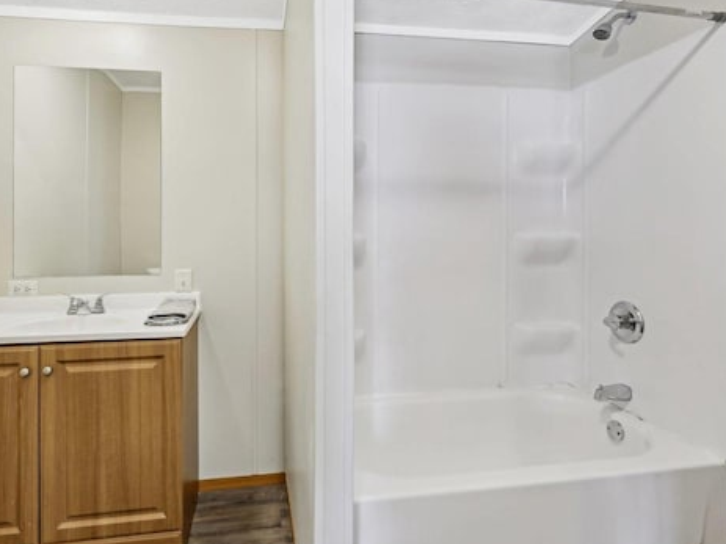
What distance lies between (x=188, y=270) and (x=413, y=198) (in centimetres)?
116

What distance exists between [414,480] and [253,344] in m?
1.16

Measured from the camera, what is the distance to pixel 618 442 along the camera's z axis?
190 centimetres

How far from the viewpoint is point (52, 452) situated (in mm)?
1447

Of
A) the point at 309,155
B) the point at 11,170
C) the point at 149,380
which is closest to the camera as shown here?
the point at 309,155

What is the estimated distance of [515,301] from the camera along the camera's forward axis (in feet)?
7.41

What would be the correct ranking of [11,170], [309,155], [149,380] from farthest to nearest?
[11,170] → [149,380] → [309,155]

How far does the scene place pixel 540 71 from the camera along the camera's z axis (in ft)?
7.28

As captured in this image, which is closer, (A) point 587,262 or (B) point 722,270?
(B) point 722,270

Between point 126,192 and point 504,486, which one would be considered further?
point 126,192

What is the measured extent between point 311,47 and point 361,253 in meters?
1.01

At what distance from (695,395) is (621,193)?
0.84 metres

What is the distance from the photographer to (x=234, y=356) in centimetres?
218

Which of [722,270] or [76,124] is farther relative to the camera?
[76,124]

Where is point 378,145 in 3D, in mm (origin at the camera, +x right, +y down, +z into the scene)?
(64, -600, 2036)

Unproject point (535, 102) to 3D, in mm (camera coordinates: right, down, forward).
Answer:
(837, -842, 2218)

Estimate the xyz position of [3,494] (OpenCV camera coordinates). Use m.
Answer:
(-1.24, 0.77, 1.41)

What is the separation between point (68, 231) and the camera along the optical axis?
1.98 meters

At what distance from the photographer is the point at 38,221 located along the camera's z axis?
1935mm

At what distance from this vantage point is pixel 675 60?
1723mm

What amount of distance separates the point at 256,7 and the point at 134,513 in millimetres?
2237

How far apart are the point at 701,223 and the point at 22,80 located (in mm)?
2910

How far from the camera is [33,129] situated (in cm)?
190
